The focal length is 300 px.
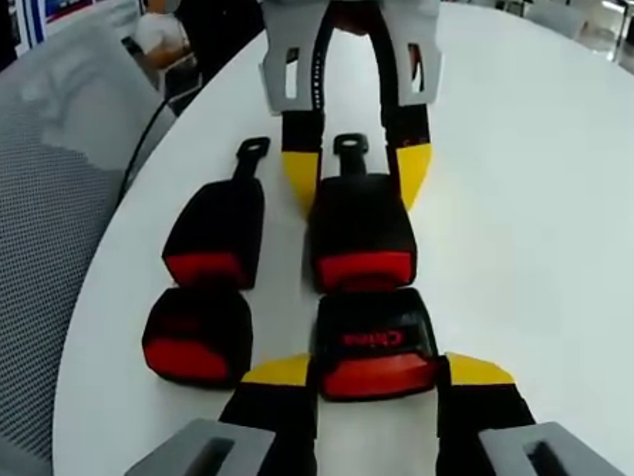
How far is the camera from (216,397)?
0.432 ft

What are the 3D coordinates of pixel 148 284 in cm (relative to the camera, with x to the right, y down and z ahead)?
(-11.5, 3.3, 18.0)

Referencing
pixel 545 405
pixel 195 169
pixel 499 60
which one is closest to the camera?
pixel 545 405

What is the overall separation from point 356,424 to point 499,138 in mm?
267

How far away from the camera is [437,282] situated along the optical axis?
0.514ft

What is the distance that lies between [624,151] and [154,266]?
1.635 feet

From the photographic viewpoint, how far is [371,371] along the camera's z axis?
0.106 meters

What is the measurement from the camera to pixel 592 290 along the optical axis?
0.422 ft

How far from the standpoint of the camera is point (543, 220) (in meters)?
0.170

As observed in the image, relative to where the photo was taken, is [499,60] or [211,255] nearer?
[211,255]

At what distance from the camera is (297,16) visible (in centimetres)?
12.2

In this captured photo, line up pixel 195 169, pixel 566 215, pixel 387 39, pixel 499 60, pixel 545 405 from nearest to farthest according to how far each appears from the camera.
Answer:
pixel 545 405, pixel 387 39, pixel 566 215, pixel 195 169, pixel 499 60

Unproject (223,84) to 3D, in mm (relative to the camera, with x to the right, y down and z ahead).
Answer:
(-148, -223, 396)

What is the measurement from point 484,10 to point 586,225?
4.370ft

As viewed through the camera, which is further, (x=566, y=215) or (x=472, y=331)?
(x=566, y=215)

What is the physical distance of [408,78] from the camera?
143mm

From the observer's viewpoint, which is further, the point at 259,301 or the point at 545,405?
the point at 259,301

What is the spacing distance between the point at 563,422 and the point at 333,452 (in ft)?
0.371

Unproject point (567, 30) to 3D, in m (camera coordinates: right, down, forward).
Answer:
(1.100, -0.937, 0.753)

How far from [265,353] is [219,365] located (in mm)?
30

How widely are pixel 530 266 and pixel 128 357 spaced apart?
0.252 meters

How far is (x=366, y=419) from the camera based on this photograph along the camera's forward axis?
0.117 metres

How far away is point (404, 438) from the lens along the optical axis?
4.28 inches
